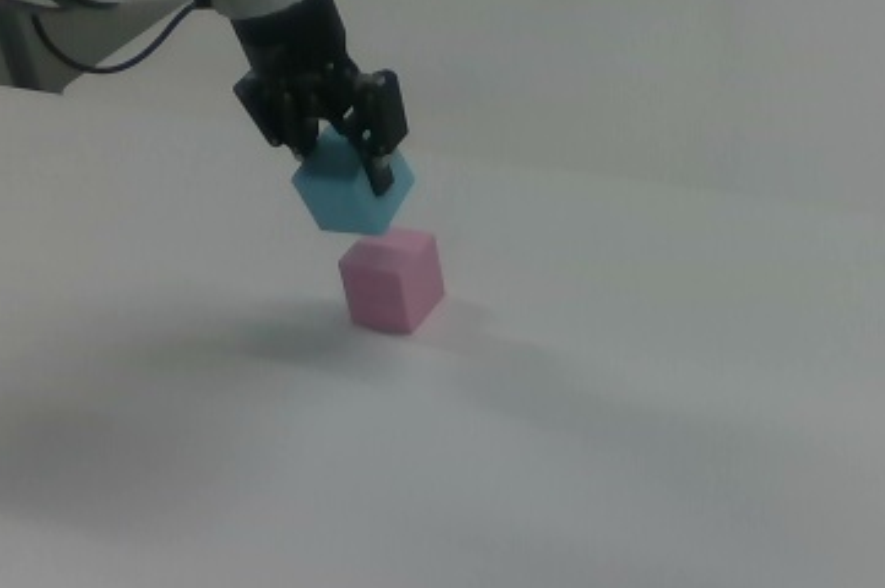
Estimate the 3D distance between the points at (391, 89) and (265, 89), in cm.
11.2
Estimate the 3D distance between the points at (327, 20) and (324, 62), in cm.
3.0
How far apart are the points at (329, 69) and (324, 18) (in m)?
0.039
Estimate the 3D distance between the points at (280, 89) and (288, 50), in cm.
6.8
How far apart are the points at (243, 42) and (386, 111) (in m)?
0.112
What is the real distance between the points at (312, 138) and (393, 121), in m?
0.085
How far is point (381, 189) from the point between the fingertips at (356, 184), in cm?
3.5
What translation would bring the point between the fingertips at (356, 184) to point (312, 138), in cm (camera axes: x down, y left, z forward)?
-3.6, 3.4, -0.6
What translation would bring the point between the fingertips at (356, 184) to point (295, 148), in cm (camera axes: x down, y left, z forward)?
-2.8, 4.6, -1.6
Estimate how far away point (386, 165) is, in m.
1.127
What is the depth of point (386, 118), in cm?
108.4
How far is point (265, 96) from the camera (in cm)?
113.6
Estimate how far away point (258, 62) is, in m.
1.063
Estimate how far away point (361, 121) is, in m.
1.109
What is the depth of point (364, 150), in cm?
111.1
